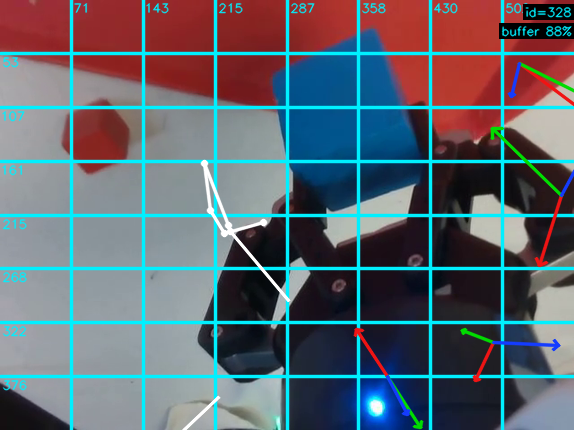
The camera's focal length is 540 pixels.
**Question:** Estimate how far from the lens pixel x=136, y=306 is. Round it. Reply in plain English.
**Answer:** From the viewpoint of this photo, pixel x=136, y=306 is 21 in away.

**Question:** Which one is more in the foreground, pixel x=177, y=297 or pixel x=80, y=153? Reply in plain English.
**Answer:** Of pixel x=177, y=297 and pixel x=80, y=153, the camera is closer to pixel x=80, y=153.

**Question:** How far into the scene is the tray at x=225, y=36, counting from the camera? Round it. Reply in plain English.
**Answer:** The depth of the tray at x=225, y=36 is 13 in.

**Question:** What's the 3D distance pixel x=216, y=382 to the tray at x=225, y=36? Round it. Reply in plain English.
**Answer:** The 3D distance between pixel x=216, y=382 and the tray at x=225, y=36 comes to 18 in.

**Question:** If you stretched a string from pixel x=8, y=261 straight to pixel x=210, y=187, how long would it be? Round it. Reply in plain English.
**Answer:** Pixel x=8, y=261 and pixel x=210, y=187 sit about 7 in from each other.

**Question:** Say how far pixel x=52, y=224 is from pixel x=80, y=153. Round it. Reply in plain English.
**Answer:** The vector from pixel x=52, y=224 to pixel x=80, y=153 has a length of 4 in.

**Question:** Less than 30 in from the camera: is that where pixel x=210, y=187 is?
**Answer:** Yes.

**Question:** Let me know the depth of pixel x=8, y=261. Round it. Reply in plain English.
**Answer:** From the lens, pixel x=8, y=261 is about 18 in away.

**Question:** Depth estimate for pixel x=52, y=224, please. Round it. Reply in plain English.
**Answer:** From where the picture was taken, pixel x=52, y=224 is about 17 in away.

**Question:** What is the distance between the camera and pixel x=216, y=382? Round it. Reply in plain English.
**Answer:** Relative to the camera, pixel x=216, y=382 sits at a depth of 26 in.

